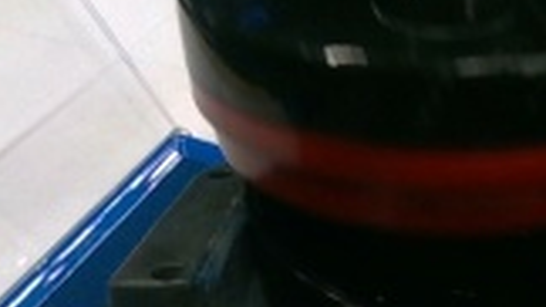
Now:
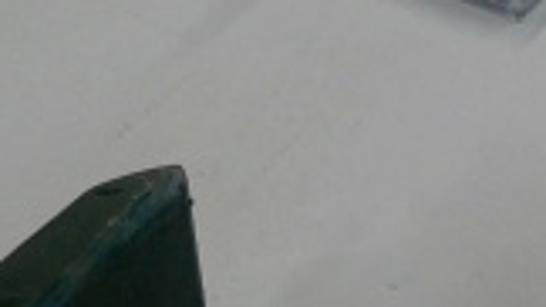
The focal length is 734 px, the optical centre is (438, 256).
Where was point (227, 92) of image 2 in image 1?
out of view
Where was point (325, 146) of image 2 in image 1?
out of view
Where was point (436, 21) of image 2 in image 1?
out of view
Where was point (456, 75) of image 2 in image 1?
out of view
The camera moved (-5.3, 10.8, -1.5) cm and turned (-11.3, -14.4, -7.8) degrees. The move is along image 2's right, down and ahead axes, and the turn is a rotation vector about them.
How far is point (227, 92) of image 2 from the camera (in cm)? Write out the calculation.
Same point in image 1: out of view, so can't triangulate
Depth by eye ≈ 20.6 cm
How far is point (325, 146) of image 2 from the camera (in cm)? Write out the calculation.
Same point in image 1: out of view, so can't triangulate
Depth by eye ≈ 18.9 cm
